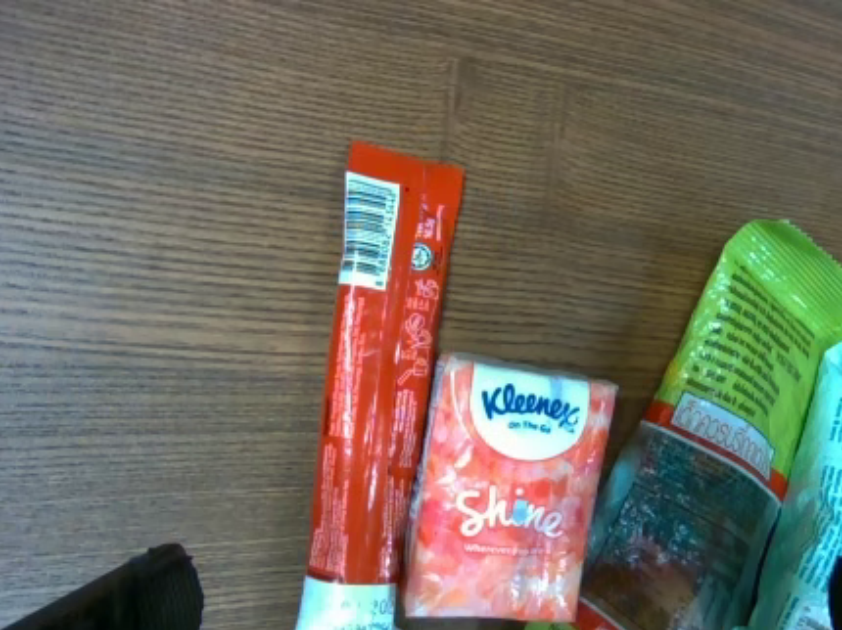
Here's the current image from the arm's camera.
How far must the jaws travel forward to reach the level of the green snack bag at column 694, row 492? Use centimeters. Roughly 9.5 cm ahead of the tips.
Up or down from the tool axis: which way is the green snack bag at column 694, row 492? The gripper should go down.
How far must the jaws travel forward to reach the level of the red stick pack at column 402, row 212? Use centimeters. Roughly 11.5 cm ahead of the tips.
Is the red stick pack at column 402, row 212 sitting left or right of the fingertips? It's left for the red stick pack at column 402, row 212.
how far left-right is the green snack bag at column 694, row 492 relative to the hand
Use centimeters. Should be 5.8 cm to the right.
